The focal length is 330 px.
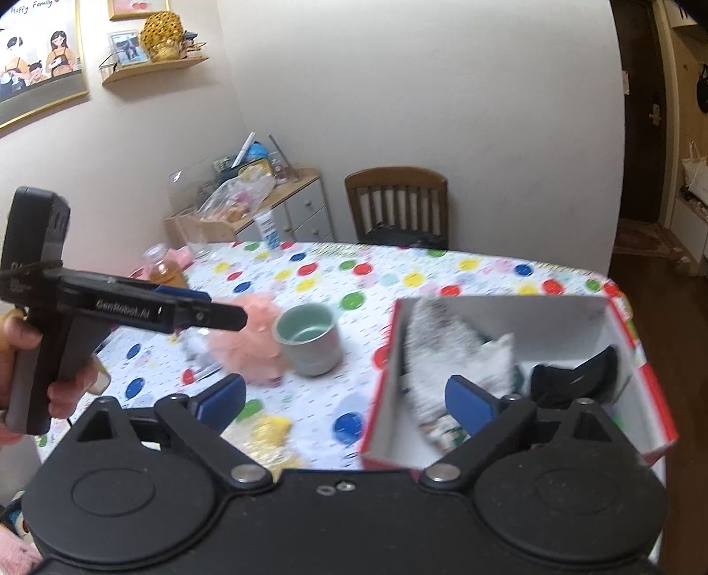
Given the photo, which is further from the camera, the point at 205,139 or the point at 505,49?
the point at 205,139

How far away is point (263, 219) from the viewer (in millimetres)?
739

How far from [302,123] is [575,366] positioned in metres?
1.347

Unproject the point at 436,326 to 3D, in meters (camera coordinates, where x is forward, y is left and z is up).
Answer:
(0.375, -0.105, -0.029)

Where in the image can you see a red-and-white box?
[385, 420]

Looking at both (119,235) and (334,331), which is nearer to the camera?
(334,331)

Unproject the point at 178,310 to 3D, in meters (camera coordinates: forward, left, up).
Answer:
(0.188, 0.105, -0.005)

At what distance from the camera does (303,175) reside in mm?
1377

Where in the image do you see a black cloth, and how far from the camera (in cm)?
[571,381], 28.7 cm

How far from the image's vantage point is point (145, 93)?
0.857 m

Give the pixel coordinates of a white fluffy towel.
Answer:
(443, 345)

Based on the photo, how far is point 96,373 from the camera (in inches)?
7.60

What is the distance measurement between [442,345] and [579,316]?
0.594ft

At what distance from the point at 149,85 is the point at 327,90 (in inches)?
28.14

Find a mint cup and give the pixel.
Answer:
(310, 341)

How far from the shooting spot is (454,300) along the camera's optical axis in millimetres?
368

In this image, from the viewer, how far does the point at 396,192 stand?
1.296 metres

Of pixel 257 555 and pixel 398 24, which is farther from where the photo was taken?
pixel 398 24

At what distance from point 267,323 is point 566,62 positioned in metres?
1.249

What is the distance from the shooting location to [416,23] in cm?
85.1

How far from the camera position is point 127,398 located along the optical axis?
0.470 metres

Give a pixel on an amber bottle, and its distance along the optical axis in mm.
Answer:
[164, 270], 513 mm

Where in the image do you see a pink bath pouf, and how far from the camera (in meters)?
[252, 350], 0.426 meters
